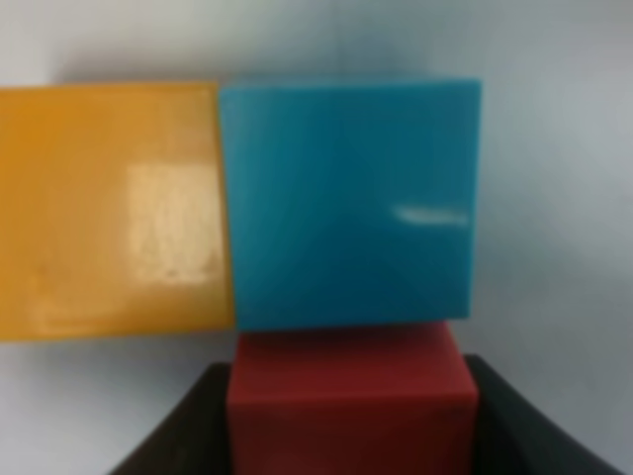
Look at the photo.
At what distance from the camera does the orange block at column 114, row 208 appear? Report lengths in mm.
99 millimeters
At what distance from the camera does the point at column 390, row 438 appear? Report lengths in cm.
11.1 centimeters
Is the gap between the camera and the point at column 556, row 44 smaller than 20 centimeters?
Yes
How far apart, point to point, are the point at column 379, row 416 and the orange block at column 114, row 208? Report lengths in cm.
5.9 centimeters
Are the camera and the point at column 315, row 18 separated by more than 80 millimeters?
Yes
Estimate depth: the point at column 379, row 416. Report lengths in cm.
11.0 centimeters
